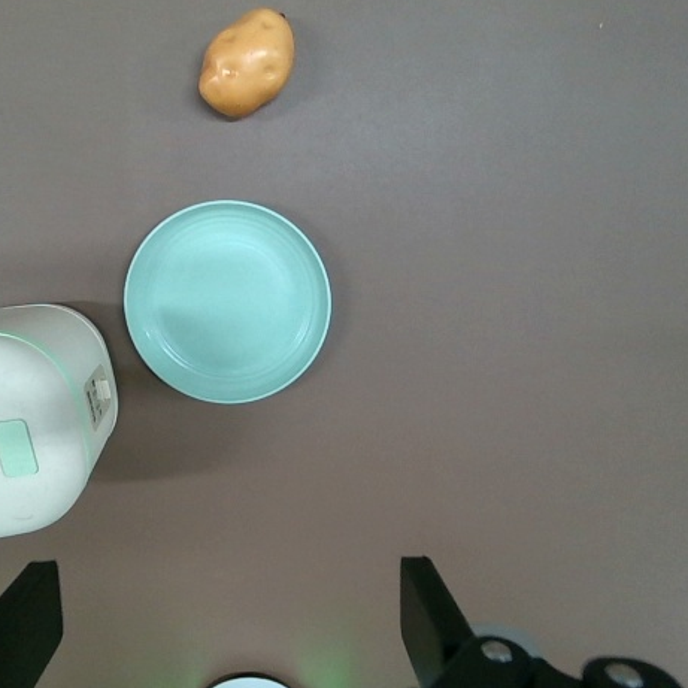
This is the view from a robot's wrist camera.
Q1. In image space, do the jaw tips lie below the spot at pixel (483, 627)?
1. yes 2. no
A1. 2.

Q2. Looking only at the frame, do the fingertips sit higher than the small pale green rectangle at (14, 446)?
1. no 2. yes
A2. 1.

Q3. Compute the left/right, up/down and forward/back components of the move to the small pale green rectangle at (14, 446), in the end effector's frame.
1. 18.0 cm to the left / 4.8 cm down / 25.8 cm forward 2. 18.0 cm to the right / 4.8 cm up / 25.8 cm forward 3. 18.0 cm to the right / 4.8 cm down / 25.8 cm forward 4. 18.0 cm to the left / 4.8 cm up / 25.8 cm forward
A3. 1.

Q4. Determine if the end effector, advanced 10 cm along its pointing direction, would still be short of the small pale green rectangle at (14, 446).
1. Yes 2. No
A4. 1.

